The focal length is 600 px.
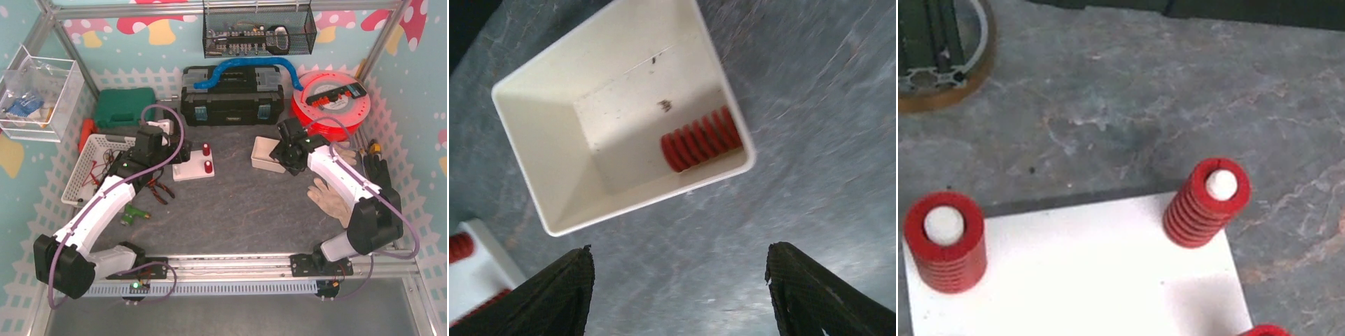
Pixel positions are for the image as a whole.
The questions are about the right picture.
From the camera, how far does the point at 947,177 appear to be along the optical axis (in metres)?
0.331

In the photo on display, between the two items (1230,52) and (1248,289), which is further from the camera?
(1230,52)

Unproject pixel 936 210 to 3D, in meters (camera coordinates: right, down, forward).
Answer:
(-0.069, 0.017, 0.246)

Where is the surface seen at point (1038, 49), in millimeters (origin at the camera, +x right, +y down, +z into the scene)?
(-47, -69, 375)

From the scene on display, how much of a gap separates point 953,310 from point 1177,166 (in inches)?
5.71

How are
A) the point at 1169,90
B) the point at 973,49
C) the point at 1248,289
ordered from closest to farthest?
the point at 1248,289 → the point at 973,49 → the point at 1169,90

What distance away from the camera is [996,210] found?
1.072 feet

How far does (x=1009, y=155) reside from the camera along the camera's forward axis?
342mm

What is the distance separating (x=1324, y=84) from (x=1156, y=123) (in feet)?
0.422

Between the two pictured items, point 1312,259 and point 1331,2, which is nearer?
point 1312,259

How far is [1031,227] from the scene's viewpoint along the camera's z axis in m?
0.309

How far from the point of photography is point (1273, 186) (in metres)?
0.362

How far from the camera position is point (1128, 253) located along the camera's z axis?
0.312m

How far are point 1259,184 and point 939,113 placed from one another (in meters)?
0.185

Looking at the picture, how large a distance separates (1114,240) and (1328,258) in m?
0.134

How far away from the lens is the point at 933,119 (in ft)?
1.128

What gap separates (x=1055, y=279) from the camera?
0.984 feet

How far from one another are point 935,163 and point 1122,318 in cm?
12.7

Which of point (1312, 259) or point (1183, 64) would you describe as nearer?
point (1312, 259)

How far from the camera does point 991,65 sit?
36.2 centimetres

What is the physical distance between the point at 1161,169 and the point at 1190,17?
0.116 meters

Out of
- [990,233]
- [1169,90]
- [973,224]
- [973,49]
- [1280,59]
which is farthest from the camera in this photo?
[1280,59]

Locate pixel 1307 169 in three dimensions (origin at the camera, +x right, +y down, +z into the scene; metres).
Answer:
(0.120, 0.001, 0.372)
